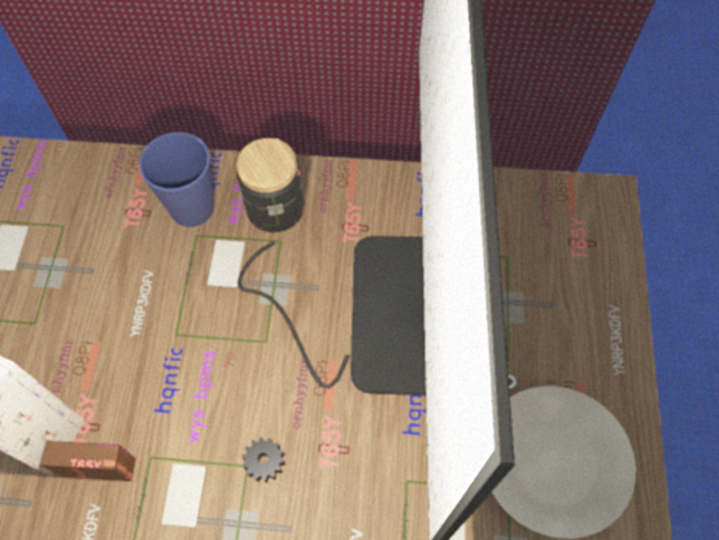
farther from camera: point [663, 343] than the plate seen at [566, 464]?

yes

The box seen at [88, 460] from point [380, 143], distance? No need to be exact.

828mm

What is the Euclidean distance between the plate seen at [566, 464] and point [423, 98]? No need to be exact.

457mm

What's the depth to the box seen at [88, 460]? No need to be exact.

798mm

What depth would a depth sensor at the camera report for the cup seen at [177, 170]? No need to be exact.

1000mm

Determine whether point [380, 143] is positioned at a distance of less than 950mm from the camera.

no

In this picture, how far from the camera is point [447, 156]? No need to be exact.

597mm

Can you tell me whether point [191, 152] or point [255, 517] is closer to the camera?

point [255, 517]

